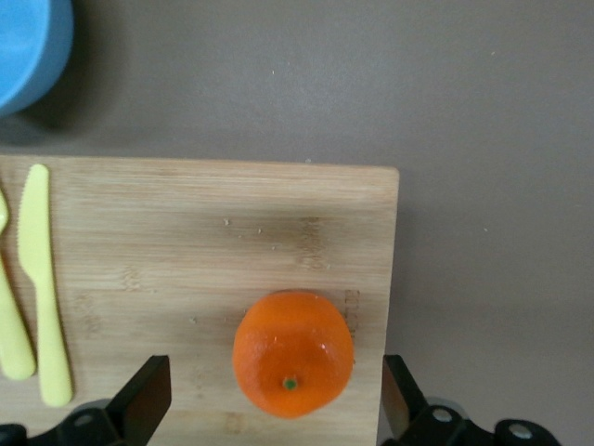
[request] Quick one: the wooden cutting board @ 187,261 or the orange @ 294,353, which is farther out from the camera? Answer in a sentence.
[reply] Comparing the orange @ 294,353 with the wooden cutting board @ 187,261, the object at greater depth is the wooden cutting board.
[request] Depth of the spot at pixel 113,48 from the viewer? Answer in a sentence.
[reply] The distance from the camera to the spot at pixel 113,48 is 9.0 inches.
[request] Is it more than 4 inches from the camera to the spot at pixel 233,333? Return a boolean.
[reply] true
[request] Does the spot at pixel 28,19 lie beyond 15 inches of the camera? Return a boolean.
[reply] false
